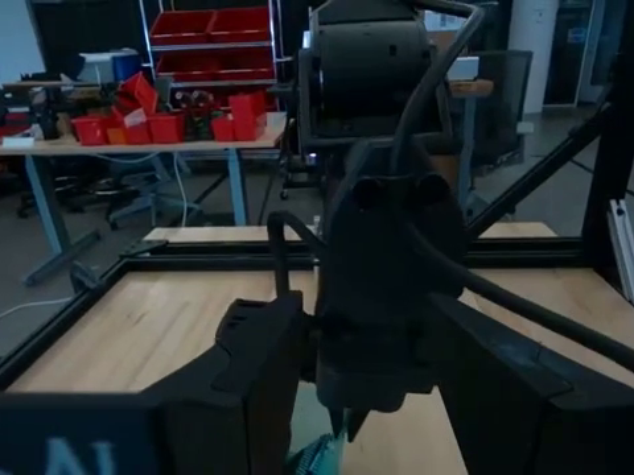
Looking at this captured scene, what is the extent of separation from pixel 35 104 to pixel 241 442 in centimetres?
287.9

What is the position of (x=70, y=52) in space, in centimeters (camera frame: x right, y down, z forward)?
(-248.5, -187.5, 439.8)

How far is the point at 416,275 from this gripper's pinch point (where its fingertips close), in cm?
7.4

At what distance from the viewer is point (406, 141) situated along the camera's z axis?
17.0 centimetres

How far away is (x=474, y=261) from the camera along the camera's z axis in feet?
2.13

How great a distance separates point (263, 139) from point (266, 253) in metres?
1.50

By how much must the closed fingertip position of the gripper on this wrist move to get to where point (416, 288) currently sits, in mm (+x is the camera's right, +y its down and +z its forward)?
(28, 1, 71)

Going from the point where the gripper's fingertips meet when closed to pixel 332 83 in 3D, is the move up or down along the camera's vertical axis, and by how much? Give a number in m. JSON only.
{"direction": "up", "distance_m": 0.100}

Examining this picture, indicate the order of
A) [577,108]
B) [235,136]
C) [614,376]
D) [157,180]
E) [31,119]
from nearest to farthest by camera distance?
[614,376]
[235,136]
[31,119]
[157,180]
[577,108]

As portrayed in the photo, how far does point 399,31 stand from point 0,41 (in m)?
5.57

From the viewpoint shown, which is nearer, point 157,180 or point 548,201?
point 548,201

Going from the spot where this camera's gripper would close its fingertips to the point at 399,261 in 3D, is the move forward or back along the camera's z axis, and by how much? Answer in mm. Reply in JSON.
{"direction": "forward", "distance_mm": 67}

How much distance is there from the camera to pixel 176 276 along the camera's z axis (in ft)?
2.23

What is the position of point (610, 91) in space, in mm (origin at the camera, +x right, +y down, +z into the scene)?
(385, -191, 542)

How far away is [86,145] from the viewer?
218.4 centimetres

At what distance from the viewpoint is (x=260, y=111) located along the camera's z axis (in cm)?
223.7

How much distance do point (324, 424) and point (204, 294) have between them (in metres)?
0.33

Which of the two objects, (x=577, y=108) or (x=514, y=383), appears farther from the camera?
(x=577, y=108)

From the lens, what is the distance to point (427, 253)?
0.17 meters

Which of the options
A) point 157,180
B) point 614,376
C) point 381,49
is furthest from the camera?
point 157,180

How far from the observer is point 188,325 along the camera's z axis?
1.812 feet

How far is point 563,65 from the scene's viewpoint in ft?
15.45

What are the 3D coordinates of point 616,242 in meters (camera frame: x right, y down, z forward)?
(0.421, 0.006, 0.582)

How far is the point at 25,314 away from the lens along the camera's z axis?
2237mm

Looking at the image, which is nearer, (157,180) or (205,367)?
(205,367)

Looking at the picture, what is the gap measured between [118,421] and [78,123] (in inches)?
98.24

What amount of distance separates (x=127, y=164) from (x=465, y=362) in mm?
3722
